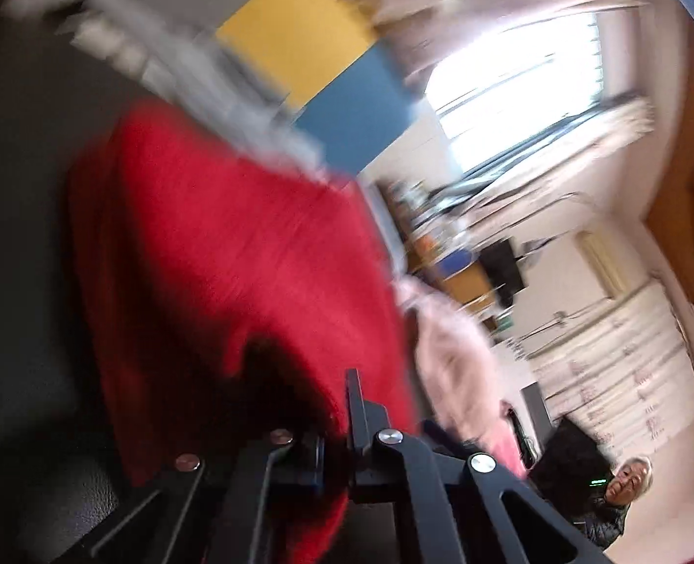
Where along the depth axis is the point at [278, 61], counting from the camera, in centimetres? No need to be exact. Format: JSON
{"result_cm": 69}
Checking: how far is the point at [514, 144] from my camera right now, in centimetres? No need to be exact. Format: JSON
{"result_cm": 164}
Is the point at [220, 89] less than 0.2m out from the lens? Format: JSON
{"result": false}
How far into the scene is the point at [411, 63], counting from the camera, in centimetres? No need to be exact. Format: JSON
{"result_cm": 86}
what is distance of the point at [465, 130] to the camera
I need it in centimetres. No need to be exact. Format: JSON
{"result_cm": 150}
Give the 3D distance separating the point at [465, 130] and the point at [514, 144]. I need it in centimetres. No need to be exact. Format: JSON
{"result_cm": 46}
